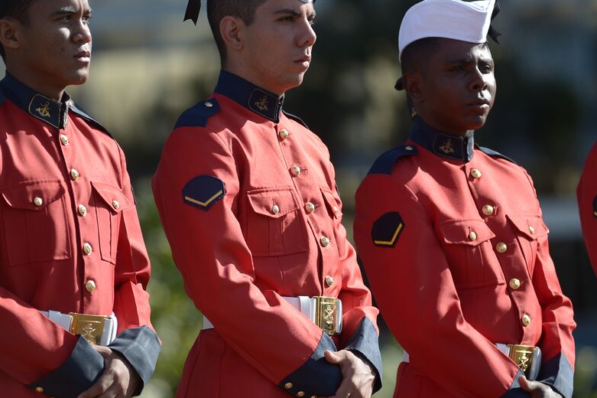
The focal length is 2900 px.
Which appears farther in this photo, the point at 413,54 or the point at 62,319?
the point at 413,54

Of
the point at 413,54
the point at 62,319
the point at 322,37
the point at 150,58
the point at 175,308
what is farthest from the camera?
the point at 150,58

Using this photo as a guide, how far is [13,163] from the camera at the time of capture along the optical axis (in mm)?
7617

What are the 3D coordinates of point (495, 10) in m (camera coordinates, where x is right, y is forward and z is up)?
(0.61, 9.04, 0.59)

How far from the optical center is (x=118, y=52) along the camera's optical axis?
1703 inches

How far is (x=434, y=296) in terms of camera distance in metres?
8.29

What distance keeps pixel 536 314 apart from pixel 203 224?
1.40 m

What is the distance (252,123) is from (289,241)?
1.44 feet

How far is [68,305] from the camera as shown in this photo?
24.9 ft

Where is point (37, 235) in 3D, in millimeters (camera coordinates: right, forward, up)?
(-681, 7569, -95)

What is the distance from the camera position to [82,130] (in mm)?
8210

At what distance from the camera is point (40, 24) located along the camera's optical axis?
786 centimetres

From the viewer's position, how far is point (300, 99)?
3694 cm

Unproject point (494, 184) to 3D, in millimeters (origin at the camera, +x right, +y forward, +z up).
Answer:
(602, 8885, 43)

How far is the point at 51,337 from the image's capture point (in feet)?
23.9

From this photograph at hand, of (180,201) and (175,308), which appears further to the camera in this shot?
(175,308)

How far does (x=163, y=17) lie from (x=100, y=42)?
107 centimetres

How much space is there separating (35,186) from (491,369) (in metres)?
1.45

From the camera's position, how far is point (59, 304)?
24.8 ft

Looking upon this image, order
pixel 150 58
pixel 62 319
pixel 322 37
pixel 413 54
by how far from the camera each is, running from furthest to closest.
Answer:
pixel 150 58, pixel 322 37, pixel 413 54, pixel 62 319

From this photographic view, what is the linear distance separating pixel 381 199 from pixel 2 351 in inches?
67.3

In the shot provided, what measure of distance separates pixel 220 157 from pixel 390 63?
29141 millimetres

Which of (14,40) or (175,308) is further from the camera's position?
(175,308)
